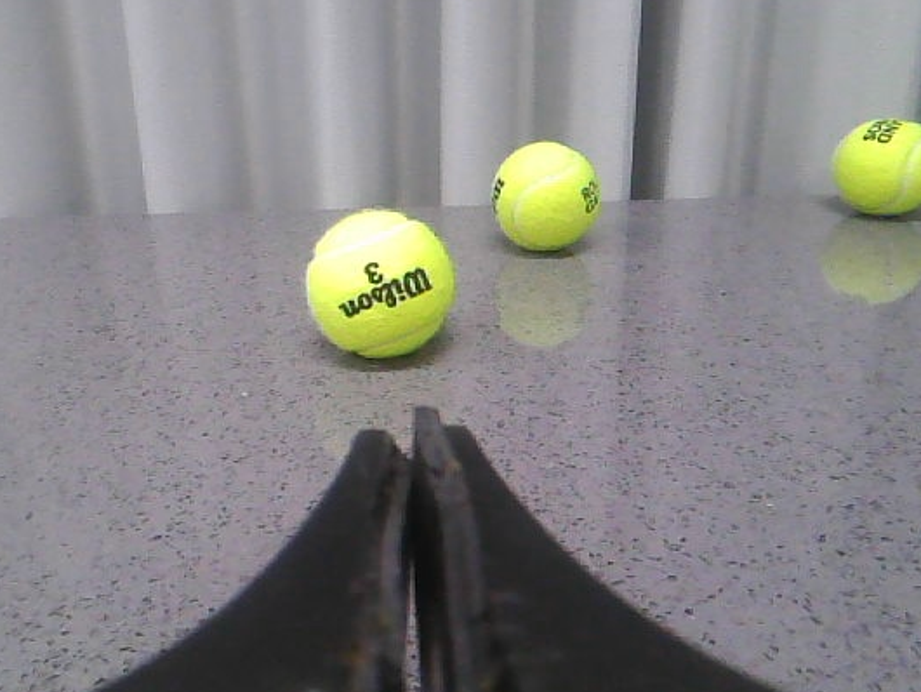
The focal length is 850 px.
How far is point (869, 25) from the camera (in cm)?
63.0
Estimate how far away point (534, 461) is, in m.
0.310
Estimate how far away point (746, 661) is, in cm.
21.8
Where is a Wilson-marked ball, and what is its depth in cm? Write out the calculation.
Pixel: (383, 282)
Opposite edges: (314, 258), (449, 313)
Span in the image = √((449 − 314)² + (313 − 258)²) = 146 px
Physical span ≈ 6.6 cm
Depth = focal length × physical span ÷ span in the image = 850 × 6.6 ÷ 146 = 38.4 cm
